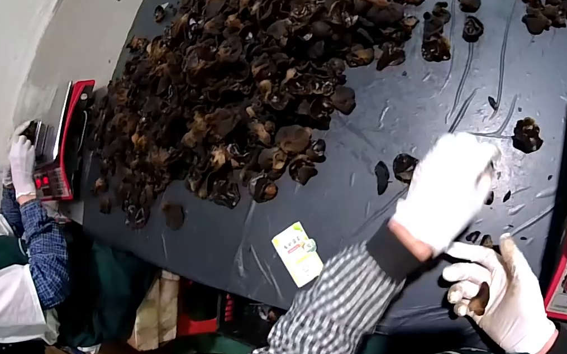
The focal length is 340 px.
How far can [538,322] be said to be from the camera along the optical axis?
0.250 m

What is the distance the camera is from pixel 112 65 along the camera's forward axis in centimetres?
84.0

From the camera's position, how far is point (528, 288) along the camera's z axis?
0.267m

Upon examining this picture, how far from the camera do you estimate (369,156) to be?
0.459 m

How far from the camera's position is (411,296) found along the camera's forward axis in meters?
0.403

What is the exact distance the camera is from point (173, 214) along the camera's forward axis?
1.972ft

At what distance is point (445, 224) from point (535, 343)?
0.163 meters

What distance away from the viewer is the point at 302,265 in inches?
18.82

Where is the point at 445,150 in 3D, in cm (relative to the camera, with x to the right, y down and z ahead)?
(16.4, -2.8, 32.2)

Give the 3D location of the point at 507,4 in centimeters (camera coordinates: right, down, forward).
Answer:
(32.2, -27.4, 39.1)

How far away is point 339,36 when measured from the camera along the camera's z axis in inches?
17.93

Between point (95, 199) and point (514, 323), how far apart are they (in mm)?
870

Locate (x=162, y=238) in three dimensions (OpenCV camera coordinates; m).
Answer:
(-0.237, 0.112, 0.625)

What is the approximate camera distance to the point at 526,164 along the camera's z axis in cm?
35.3

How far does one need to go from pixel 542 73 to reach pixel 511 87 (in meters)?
0.054

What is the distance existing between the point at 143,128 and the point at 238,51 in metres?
0.212
